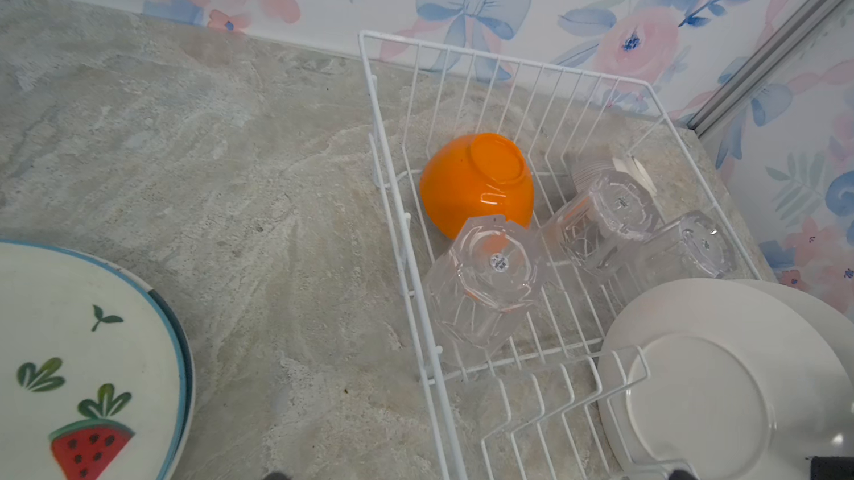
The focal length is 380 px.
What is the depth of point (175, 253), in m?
0.28
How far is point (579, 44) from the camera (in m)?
0.55
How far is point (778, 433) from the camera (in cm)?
26.3
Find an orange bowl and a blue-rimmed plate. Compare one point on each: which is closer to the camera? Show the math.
Orange bowl: pixel (478, 180), depth ≈ 33.2 cm
Blue-rimmed plate: pixel (64, 345), depth ≈ 21.9 cm
Comparison: 21.9 < 33.2
Answer: blue-rimmed plate
